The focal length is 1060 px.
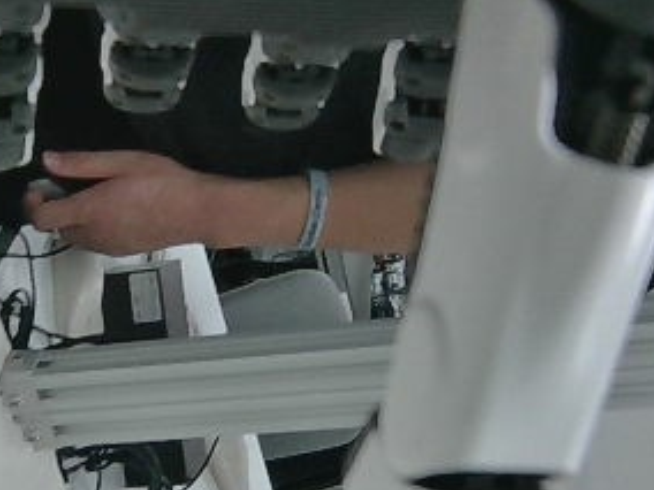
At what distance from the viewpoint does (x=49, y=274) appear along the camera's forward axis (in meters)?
0.87

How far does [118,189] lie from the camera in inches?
32.54

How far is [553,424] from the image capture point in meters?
0.10

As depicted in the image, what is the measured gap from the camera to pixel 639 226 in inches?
3.58

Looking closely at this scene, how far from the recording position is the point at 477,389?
0.10 metres

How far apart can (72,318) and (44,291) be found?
0.05 m

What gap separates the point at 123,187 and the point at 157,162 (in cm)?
4.1

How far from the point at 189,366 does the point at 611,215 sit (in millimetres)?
595

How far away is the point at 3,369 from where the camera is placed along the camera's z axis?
679mm

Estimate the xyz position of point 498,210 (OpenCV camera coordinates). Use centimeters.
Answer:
(1.4, -0.3, 9.1)

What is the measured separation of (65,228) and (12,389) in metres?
0.18

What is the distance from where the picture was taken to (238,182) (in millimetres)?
877

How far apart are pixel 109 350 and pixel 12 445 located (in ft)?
0.30

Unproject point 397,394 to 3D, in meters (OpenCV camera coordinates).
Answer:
(0.007, 0.015, 0.110)

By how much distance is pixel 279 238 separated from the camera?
0.89 metres

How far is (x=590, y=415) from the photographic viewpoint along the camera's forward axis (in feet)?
0.35

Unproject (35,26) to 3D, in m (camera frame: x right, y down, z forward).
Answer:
(-0.048, -0.036, 0.173)
